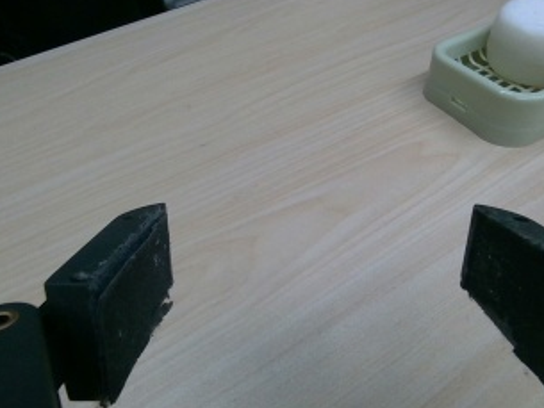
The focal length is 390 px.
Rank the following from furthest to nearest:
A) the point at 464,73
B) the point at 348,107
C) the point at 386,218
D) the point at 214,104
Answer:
the point at 214,104, the point at 348,107, the point at 464,73, the point at 386,218

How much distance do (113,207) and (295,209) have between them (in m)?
0.12

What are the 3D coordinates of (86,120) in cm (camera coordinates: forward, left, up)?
(31.4, 14.9, 6.7)

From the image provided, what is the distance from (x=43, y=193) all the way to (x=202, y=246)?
5.04 inches

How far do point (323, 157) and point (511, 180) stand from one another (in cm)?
11.0

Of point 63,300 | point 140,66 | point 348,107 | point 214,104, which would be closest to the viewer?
point 63,300

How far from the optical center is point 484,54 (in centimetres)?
26.6

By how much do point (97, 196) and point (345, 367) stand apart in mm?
186

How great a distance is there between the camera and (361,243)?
0.670 feet

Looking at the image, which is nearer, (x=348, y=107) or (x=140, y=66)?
(x=348, y=107)

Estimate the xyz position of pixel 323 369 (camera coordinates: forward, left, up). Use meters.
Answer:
(0.165, -0.022, -0.071)

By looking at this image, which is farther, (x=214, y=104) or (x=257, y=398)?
(x=214, y=104)

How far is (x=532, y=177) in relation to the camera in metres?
0.22

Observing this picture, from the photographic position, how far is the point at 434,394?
15.3cm

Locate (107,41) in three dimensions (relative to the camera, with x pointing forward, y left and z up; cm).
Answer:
(40.4, 17.0, 16.9)

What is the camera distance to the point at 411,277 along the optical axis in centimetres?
18.7

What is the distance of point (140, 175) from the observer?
26.2 centimetres

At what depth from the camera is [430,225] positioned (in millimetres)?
205

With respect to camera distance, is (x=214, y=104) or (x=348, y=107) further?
(x=214, y=104)

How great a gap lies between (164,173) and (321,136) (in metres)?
0.11

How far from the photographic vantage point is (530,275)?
76 millimetres

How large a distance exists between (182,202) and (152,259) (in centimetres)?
15.8

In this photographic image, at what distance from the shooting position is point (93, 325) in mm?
66
